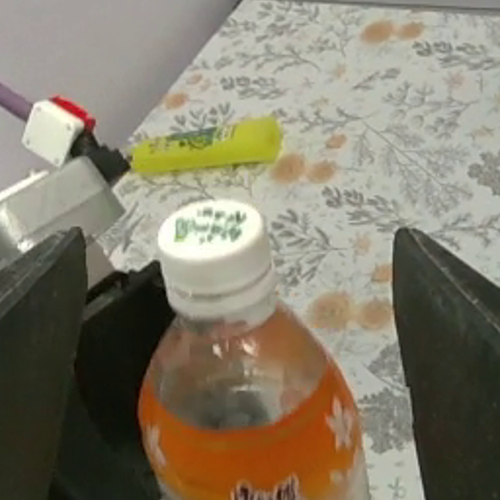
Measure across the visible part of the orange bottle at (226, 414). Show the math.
Physical span ≈ 6.0 cm
Endpoints: (142, 427), (351, 396)
Apparent span = √((351 − 142)² + (427 − 396)²) = 211 px
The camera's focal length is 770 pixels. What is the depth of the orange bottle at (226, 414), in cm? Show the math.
Depth = focal length × physical span ÷ apparent span = 770 × 6.0 ÷ 211 = 21.9 cm
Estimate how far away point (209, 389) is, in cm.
20.6
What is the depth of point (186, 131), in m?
0.84
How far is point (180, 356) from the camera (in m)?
0.21
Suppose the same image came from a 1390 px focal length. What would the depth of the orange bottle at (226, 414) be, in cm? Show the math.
Depth = focal length × physical span ÷ apparent span = 1390 × 6.0 ÷ 211 = 39.5 cm
